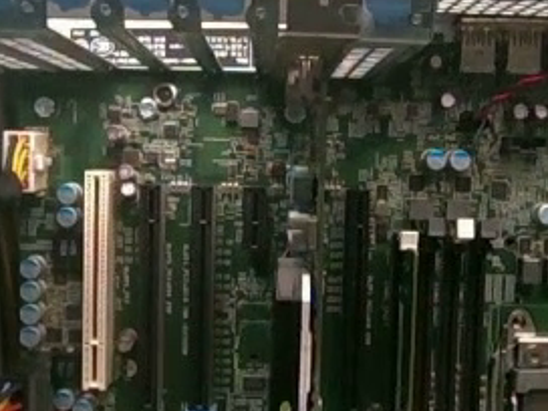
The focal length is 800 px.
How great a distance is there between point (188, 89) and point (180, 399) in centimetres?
12.5

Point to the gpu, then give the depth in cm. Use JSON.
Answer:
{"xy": [299, 391], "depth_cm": 24.6}

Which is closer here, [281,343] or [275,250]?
[281,343]

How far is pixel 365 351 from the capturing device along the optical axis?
1.051ft

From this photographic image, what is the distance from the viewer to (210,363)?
32.0cm

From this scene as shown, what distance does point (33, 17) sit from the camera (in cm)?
20.8

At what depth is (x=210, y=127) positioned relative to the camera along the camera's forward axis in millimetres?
318

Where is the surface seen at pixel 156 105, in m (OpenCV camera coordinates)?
(-0.047, -0.040, 0.317)

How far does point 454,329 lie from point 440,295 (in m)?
0.015

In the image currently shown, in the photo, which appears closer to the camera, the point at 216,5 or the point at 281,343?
the point at 216,5

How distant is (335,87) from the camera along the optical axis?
1.039ft

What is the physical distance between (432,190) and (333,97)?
0.054 meters

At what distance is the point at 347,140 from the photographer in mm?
319

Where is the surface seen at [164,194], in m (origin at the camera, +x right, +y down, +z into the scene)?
(-0.044, -0.004, 0.317)

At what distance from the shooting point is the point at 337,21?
20.4cm

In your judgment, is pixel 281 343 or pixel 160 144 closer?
pixel 281 343

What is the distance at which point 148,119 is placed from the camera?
317mm

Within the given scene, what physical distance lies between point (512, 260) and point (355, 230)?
0.216 feet
